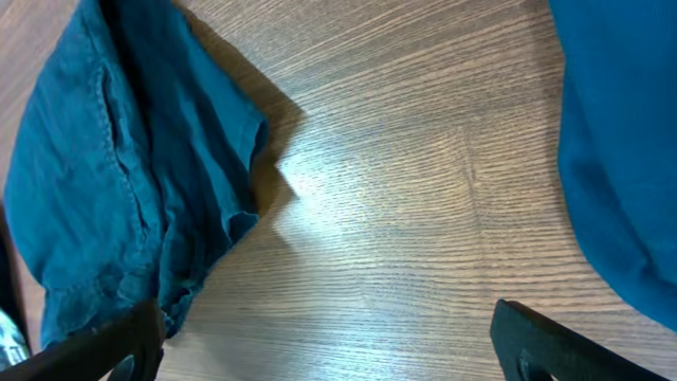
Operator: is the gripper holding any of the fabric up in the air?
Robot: no, it doesn't look like it
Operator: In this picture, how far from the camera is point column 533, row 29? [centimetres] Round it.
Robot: The depth is 16 cm.
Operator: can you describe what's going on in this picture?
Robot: it's a view looking down at a wood-grain surface with a crumpled dark blue-teal piece of fabric on the left and a brighter blue piece of fabric on the right. two dark gripper fingers poke in from the bottom, and light is reflecting off the wood near the middle. there's also a bit of something black and patterned at the lower left edge.
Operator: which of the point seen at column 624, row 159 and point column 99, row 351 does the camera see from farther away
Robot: the point seen at column 624, row 159
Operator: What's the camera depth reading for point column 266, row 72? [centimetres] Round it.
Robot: 23 cm, roughly.
